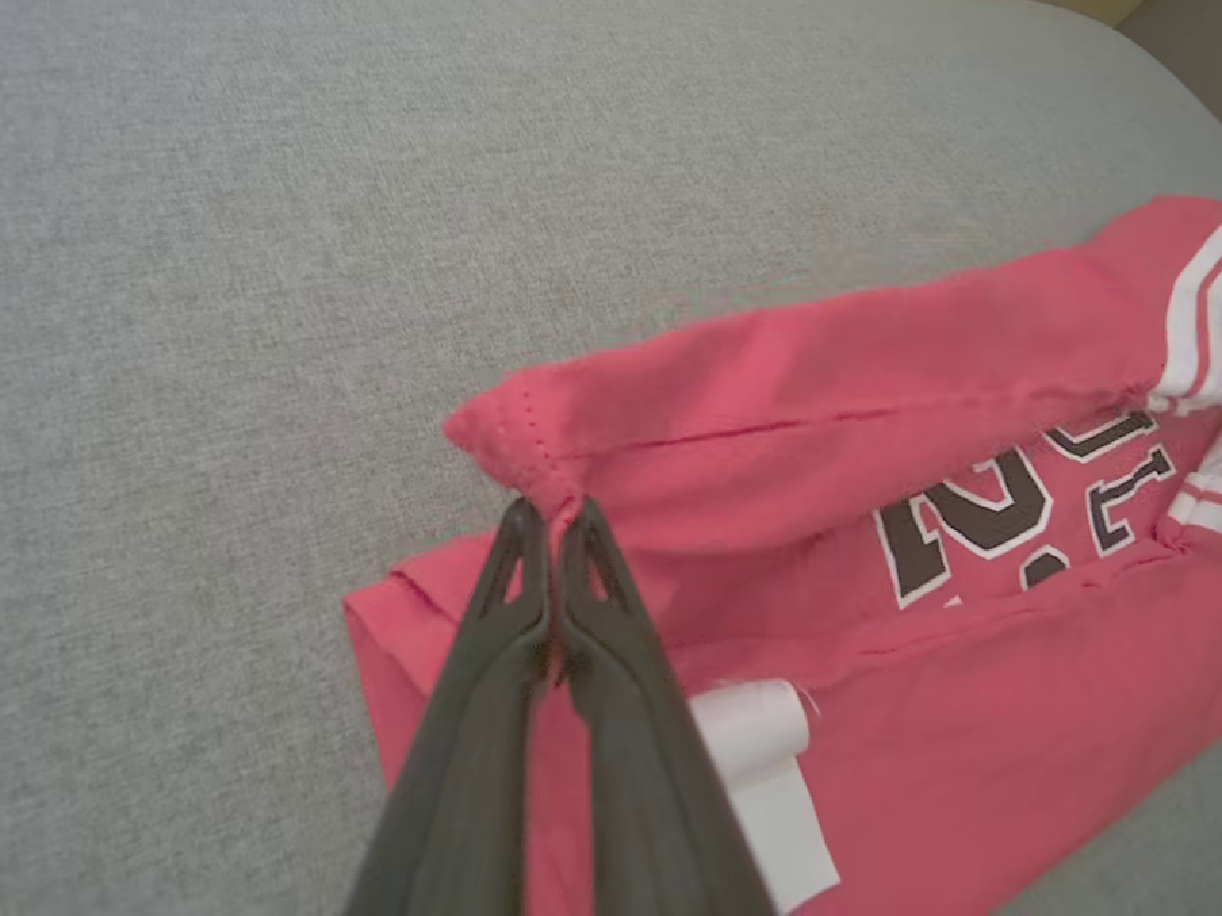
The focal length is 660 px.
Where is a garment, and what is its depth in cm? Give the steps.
Pixel: (965, 525)
Edge pixels: (920, 288), (1071, 848)
Size in pixels = √((1071 - 920)² + (848 - 288)²) = 580 px
Physical size ≈ 16.9 cm
Depth = focal length · physical size / size in pixels = 660 · 16.9 / 580 = 19.2 cm
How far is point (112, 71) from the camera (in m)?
0.198
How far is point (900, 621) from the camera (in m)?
0.190
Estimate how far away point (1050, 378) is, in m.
0.224
